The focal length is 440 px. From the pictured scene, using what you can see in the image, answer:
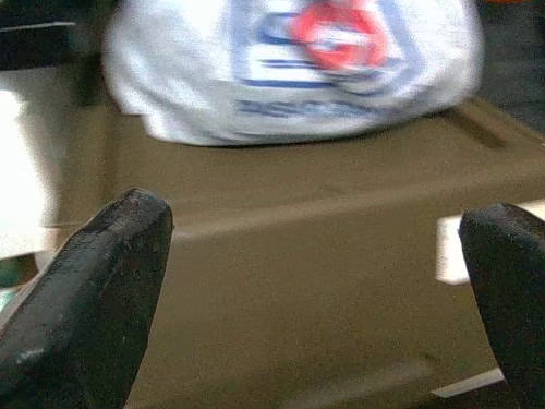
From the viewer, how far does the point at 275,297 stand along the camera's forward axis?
293 millimetres

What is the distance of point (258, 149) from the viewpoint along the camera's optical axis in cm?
37.6

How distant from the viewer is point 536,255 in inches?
2.87

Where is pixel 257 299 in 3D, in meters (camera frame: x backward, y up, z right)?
(-0.290, -0.062, -0.010)

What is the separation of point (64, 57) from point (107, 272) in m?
0.331

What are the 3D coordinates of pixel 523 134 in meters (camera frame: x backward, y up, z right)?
(-0.362, 0.058, 0.210)

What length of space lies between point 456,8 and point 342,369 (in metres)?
0.314

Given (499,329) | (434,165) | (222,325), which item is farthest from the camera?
(434,165)

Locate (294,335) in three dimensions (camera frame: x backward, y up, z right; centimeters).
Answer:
(-30.7, -9.1, 1.6)

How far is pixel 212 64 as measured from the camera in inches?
13.01

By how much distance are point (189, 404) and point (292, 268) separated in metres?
0.119

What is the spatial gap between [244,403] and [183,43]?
0.878ft

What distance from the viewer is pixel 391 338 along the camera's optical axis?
33.2 centimetres

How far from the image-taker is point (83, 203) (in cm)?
29.5

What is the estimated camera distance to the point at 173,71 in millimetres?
345

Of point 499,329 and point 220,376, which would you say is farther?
point 220,376

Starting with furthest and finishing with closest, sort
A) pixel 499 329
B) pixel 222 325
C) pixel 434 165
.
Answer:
pixel 434 165
pixel 222 325
pixel 499 329

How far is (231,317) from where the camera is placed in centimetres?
29.0

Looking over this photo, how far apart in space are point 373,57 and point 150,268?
0.294 metres

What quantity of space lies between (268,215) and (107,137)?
182mm

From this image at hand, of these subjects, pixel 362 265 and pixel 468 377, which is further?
pixel 468 377

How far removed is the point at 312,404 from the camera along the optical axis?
0.336 metres
